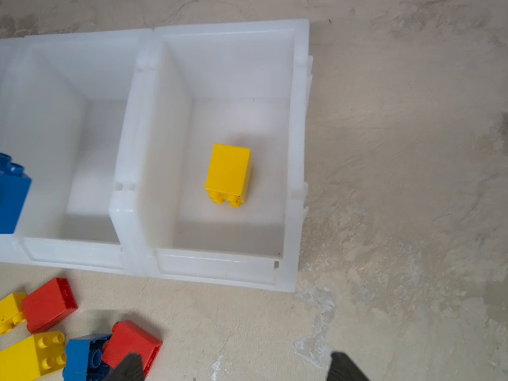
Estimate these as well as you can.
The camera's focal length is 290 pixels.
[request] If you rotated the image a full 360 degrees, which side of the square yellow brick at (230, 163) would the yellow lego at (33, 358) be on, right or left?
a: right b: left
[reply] b
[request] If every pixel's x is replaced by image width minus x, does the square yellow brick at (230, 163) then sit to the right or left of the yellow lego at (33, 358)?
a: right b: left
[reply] b
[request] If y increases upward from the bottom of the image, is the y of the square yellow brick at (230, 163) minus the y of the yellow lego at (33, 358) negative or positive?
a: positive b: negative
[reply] a
